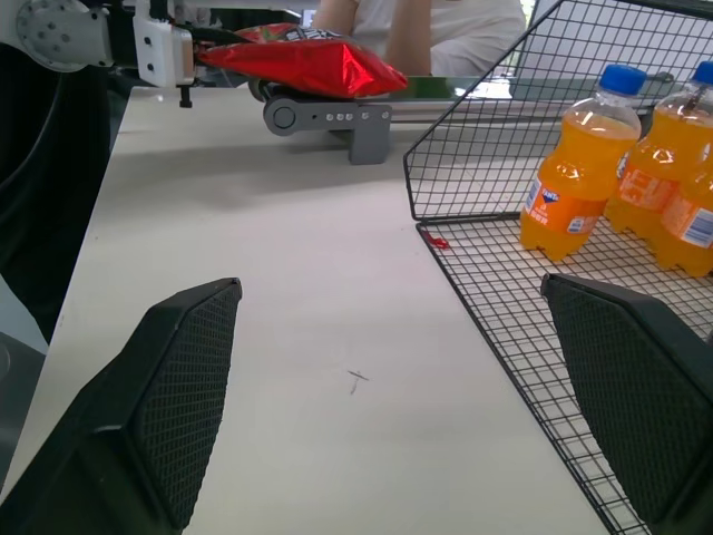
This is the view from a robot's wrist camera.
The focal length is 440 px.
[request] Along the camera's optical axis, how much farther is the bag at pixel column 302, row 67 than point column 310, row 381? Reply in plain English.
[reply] The bag at pixel column 302, row 67 sits 148 mm further back.
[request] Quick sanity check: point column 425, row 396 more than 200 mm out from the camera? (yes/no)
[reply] yes
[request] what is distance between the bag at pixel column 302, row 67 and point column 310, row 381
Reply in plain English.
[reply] The distance is about 299 mm.
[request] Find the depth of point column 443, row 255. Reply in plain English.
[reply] The depth is 386 mm.
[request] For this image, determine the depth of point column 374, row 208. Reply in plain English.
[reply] It's about 437 mm away.
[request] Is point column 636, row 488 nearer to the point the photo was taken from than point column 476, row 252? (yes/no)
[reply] yes
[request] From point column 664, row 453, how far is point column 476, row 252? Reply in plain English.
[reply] Just about 341 mm.
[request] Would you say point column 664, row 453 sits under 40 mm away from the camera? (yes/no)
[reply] no
